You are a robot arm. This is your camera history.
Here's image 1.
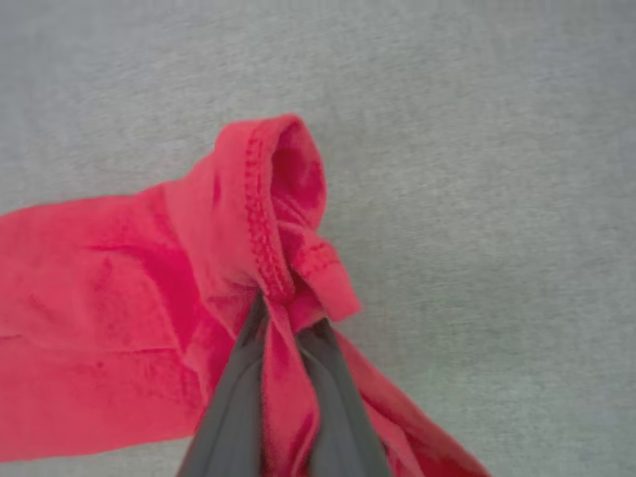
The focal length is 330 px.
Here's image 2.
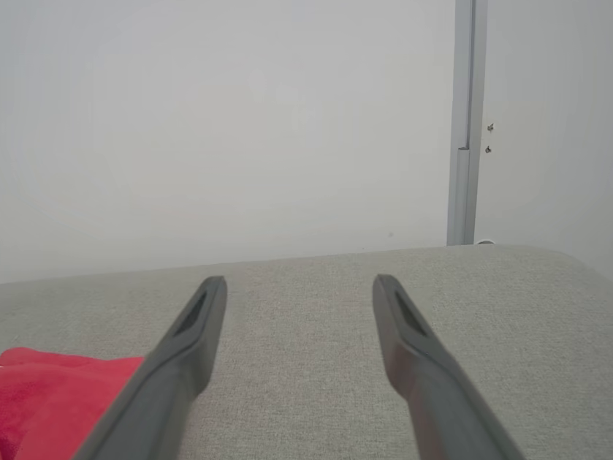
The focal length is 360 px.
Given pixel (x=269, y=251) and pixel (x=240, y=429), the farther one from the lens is pixel (x=269, y=251).
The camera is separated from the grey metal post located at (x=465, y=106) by 0.637 m.
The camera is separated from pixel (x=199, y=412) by 0.280 m.
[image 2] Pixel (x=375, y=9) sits 0.548 m from the camera.
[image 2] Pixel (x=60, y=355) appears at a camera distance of 0.318 m.
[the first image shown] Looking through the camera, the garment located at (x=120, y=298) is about 0.160 m away.
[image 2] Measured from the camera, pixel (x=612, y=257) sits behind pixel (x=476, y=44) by 0.190 m.
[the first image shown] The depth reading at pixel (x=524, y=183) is 0.170 m.
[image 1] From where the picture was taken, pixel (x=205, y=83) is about 0.197 m away.
